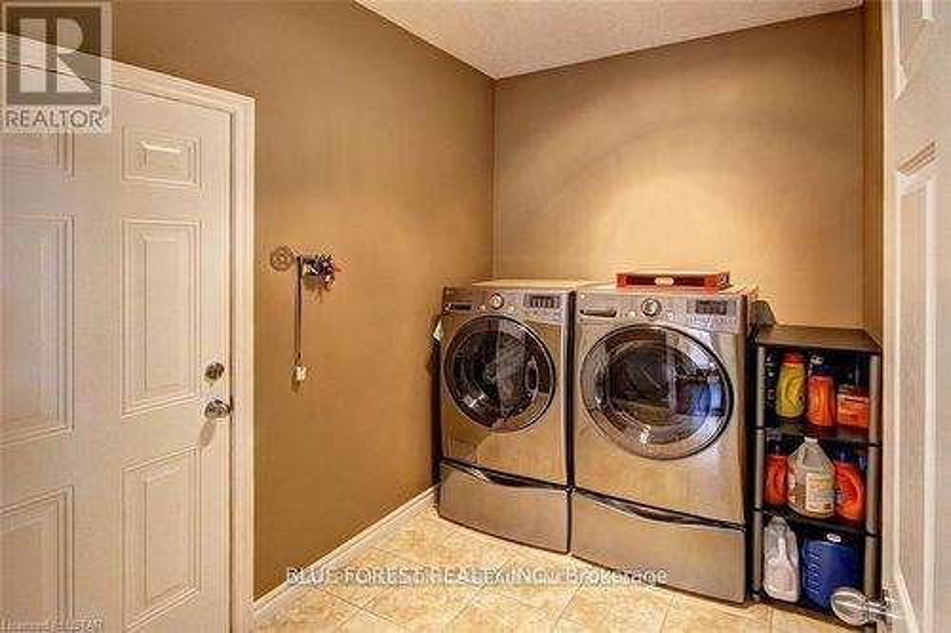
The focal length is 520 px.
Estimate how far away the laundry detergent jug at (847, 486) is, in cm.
201.8
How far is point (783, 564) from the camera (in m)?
2.10
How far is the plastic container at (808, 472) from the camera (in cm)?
206.1
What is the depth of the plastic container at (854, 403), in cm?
204.7
